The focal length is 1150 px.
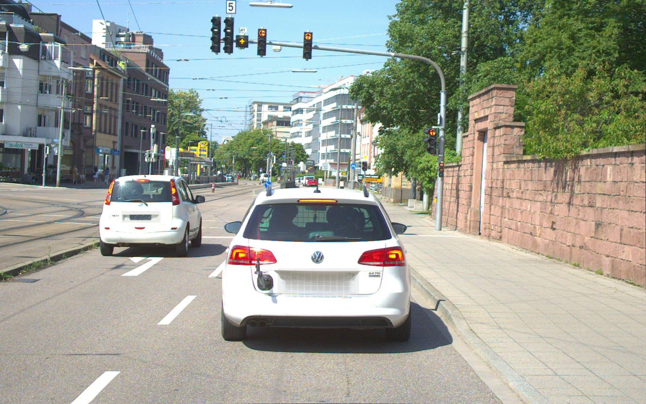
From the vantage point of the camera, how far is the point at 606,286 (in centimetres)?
1614

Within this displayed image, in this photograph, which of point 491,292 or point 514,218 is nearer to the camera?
point 491,292

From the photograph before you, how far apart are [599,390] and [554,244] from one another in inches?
548

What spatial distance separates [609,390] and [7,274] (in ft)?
35.7

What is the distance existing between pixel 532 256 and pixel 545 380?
45.2 ft

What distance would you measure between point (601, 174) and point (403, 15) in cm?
3134

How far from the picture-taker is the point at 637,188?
651 inches

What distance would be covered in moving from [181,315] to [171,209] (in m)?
9.11

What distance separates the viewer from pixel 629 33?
106 feet

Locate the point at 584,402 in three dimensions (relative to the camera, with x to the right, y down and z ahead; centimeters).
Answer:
(185, 143, 808)

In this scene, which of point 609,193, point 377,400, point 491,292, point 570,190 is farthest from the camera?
point 570,190

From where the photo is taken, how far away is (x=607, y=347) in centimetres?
1064

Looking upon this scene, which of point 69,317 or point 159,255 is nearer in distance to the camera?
point 69,317

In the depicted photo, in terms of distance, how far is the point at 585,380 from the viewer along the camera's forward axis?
890 cm

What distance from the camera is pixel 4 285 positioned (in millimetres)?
16423

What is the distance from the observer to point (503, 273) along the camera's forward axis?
18.0 m

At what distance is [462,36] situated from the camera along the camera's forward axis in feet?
147

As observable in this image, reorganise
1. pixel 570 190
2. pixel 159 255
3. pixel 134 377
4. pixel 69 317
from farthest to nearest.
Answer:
pixel 159 255
pixel 570 190
pixel 69 317
pixel 134 377

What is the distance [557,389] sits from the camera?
846 centimetres

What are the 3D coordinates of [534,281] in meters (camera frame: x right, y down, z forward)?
(3.10, 1.21, 16.72)

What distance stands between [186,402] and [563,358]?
359 cm

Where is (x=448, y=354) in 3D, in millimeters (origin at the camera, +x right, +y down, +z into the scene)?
(1151, 1397, 10385)

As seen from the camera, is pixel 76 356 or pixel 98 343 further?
pixel 98 343
